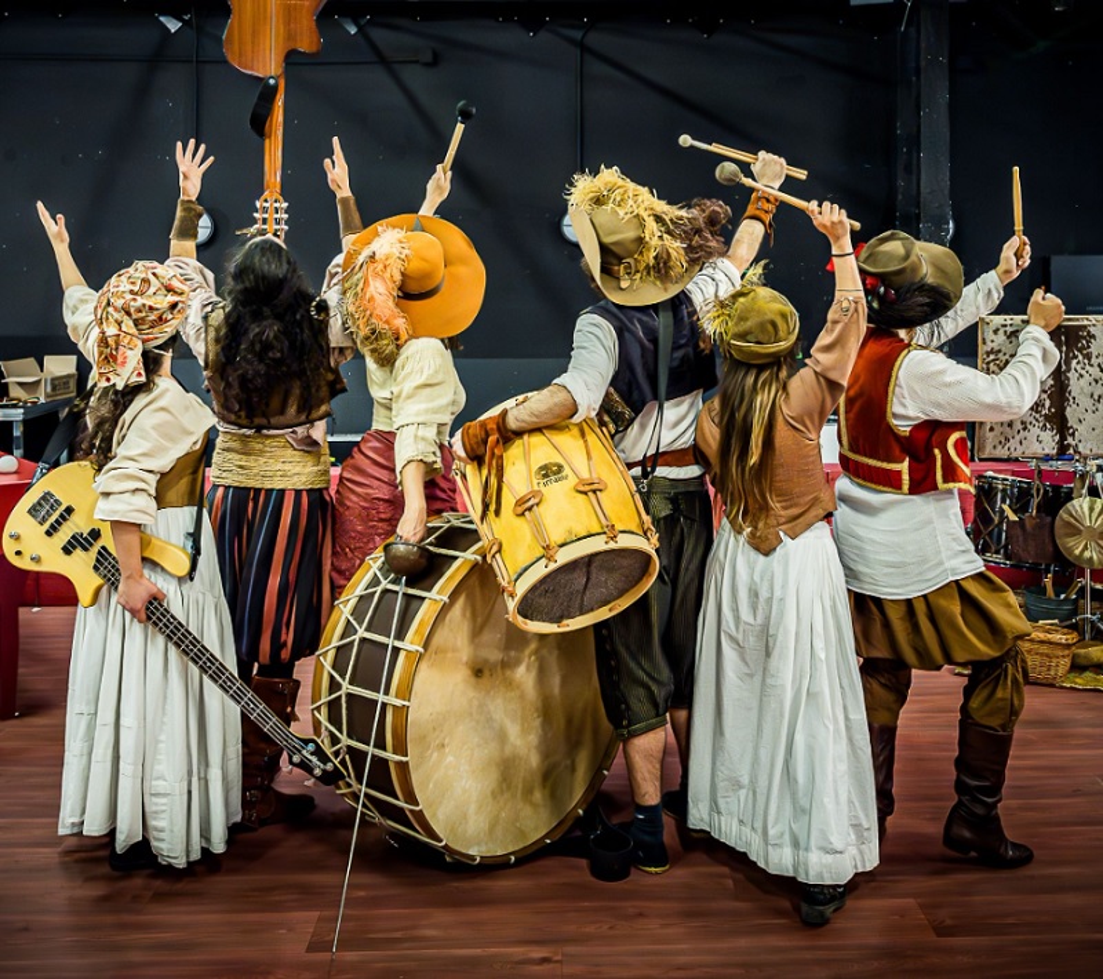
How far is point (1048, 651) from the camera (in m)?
4.605
